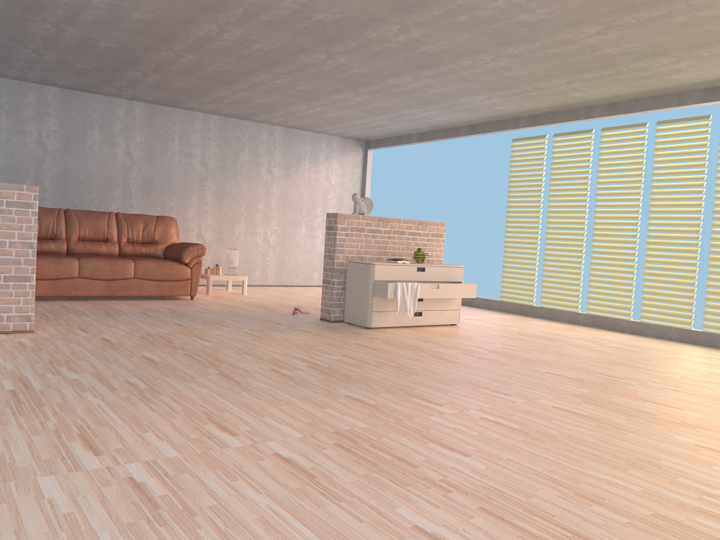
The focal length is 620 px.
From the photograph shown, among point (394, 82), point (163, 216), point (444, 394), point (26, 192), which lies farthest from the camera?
point (163, 216)

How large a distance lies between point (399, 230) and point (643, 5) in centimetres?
303

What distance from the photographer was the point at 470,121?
8284 millimetres

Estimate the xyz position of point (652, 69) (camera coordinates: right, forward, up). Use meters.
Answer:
(2.58, 5.49, 1.77)

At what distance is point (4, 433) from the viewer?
2.37m

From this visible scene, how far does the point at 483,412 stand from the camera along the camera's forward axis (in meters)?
3.10

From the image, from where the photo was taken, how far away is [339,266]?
6.00 m

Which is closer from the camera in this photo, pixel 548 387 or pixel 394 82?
pixel 548 387

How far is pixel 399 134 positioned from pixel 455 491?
809 cm

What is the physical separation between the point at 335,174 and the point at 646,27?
625cm

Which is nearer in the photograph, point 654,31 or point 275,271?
point 654,31

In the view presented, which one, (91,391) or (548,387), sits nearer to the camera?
(91,391)

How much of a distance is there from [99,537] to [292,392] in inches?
65.2

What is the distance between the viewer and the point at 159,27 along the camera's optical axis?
5183 millimetres

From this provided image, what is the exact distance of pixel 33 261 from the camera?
4.47 metres

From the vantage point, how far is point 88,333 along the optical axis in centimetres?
462

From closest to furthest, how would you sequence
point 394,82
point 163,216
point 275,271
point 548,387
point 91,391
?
point 91,391
point 548,387
point 394,82
point 163,216
point 275,271

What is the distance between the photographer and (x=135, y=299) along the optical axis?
6.88m

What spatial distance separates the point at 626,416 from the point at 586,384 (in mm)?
707

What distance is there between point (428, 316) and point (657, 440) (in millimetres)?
3393

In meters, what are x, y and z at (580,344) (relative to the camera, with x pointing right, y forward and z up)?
(1.97, 5.56, -0.67)

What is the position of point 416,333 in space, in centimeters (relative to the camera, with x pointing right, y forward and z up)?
(51, 564, -58)

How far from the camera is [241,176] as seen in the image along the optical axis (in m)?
9.27
